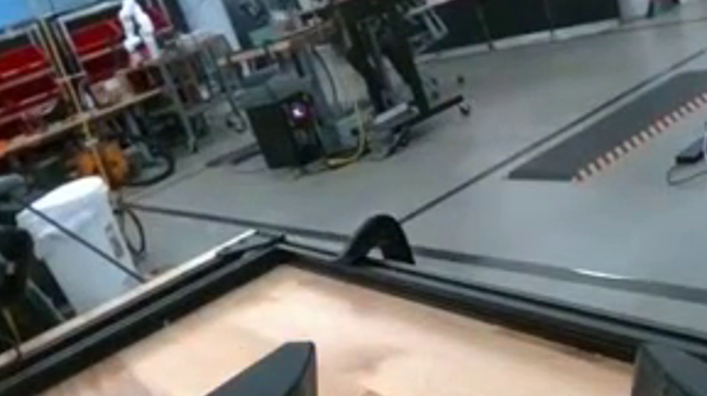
- Which is the more faraway one, the surface at column 1, row 248 or the surface at column 8, row 365?
- The surface at column 8, row 365.
- Depth to the surface at column 483, row 209, please. In centimeters, please.
- About 358 cm.
- Which is farther away in this picture, the surface at column 289, row 64 or the surface at column 201, row 284?
- The surface at column 289, row 64.
